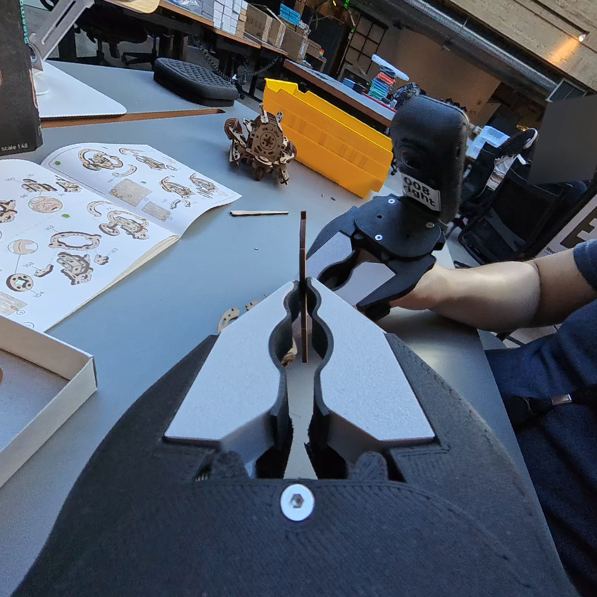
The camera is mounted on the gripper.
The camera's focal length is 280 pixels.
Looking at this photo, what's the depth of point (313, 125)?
55.9 cm

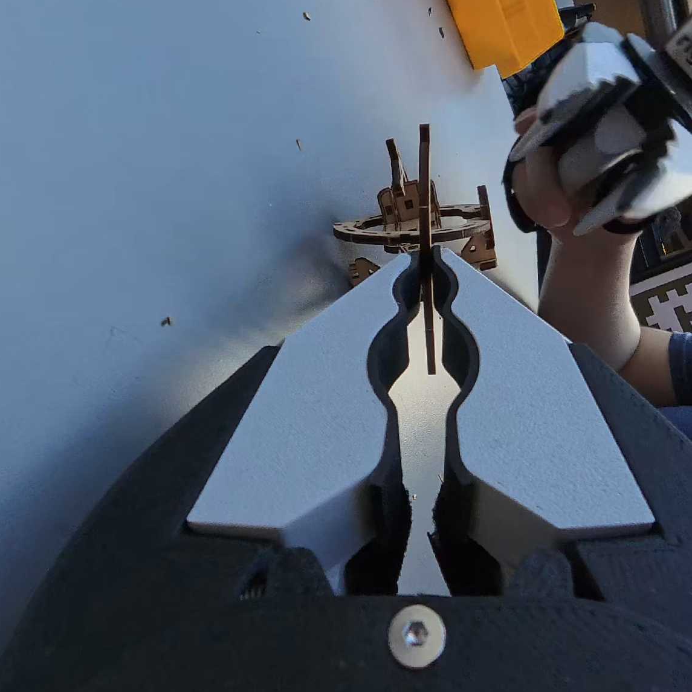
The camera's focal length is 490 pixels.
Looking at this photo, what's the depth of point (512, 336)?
9.3 cm

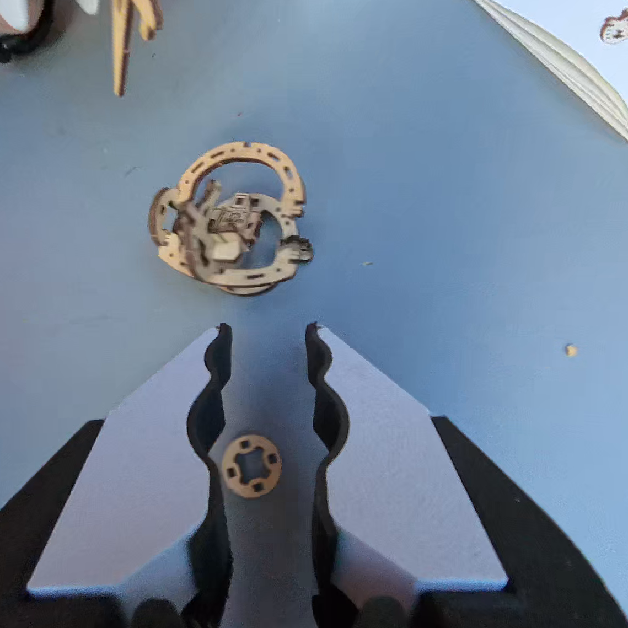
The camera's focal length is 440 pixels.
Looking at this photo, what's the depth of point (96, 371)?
17.2 cm

